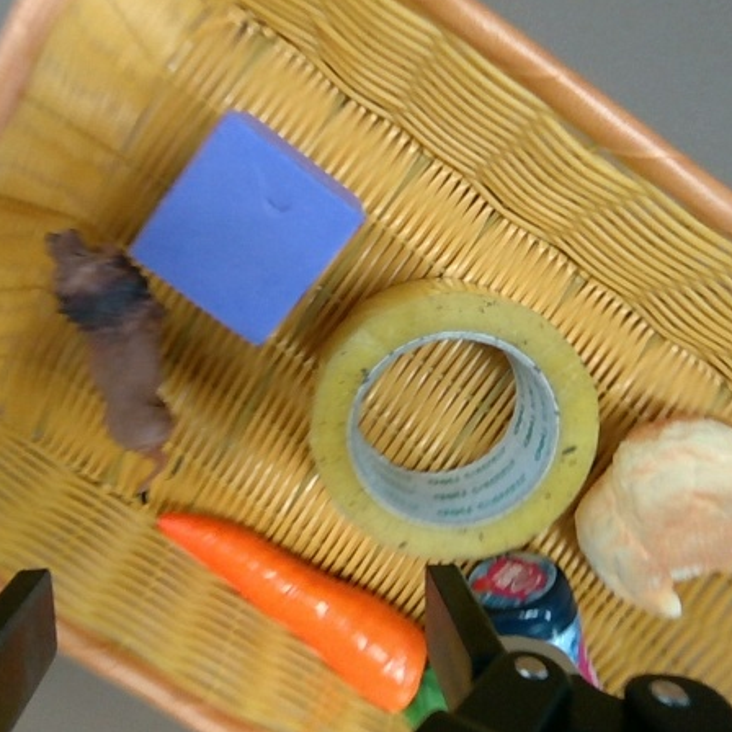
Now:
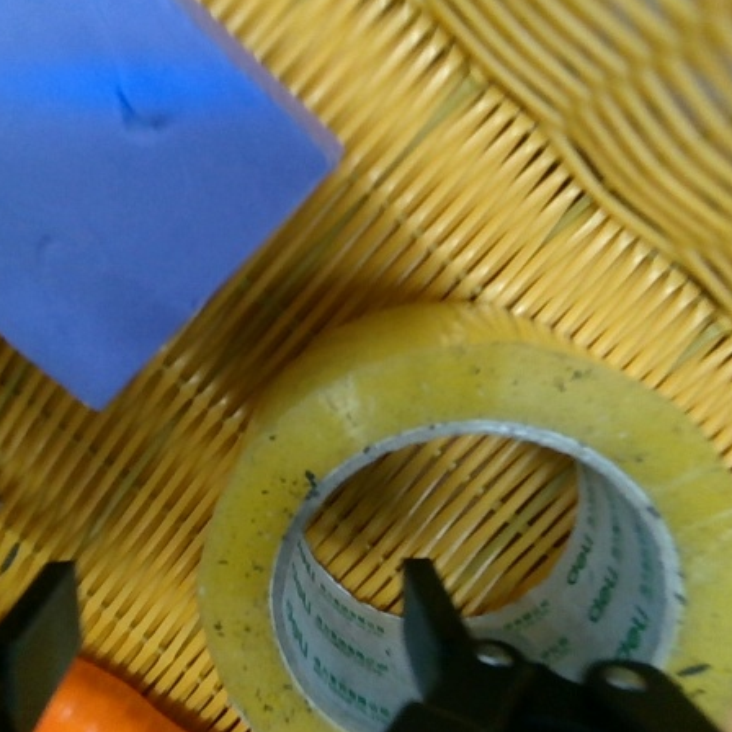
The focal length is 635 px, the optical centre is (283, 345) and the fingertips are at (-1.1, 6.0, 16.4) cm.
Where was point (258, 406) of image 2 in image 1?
[322, 352]
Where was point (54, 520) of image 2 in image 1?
[204, 437]
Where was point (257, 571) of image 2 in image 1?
[340, 426]
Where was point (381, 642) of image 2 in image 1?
[409, 483]
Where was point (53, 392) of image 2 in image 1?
[199, 359]
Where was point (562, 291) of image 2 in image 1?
[491, 266]
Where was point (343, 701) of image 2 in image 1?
[392, 500]
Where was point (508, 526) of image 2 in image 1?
[478, 409]
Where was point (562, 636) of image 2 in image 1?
[512, 459]
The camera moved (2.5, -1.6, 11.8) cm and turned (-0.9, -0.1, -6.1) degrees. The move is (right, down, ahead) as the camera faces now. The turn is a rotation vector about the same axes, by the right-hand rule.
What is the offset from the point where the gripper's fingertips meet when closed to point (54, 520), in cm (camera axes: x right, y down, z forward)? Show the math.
Match in image 1: (204, 437)
Lens distortion: small
Without the rotation = (204, 437) rotated by (0.9, 0.1, 6.1) degrees = (197, 418)
Parallax in x = 197 - 54 = 143 px
Pixels from centre = 197 - 283 = -86 px
Depth = (focal length * move right - pixels from centre * move ahead) / parallax = (635 * 2.5 - (-86) * 11.8) / 143 = (1587.5 - (-1014.8)) / 143 = 2602.3 / 143 = 18.2 cm
Right of the camera = (x - centre x) * depth / focal length = (54 - 283) * 18.2 / 635 = -6.6 cm
Down from the camera = (y - centre y) * depth / focal length = (520 - 345) * 18.2 / 635 = 5.0 cm
Offset = (right, down, depth) - fingertips = (-6.6, 5.0, 18.2) - (-1.1, 6.0, 16.4) = (-5.5, -1.0, 1.8) cm
Would closing now pinch that exact spot? no
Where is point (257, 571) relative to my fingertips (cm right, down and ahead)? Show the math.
Match in image 1: (340, 426)
Lens distortion: small
Without the rotation = (340, 426) rotated by (0.9, 0.1, 6.1) degrees = (333, 422)
Parallax in y = 422 - 571 = -149 px
Pixels from centre = 422 - 345 = 77 px
Depth = (focal length * move down - pixels from centre * move ahead) / parallax = (635 * (-1.6) - 77 * 11.8) / (-149) = (-1016 - 908.6) / (-149) = -1924.6 / (-149) = 12.9 cm
Right of the camera = (x - centre x) * depth / focal length = (257 - 283) * 12.9 / 635 = -0.5 cm
Down from the camera = (y - centre y) * depth / focal length = (571 - 345) * 12.9 / 635 = 4.6 cm
Offset = (right, down, depth) - fingertips = (-0.5, 4.6, 12.9) - (-1.1, 6.0, 16.4) = (0.6, -1.4, -3.5) cm
Would closing now pinch that exact spot? maybe
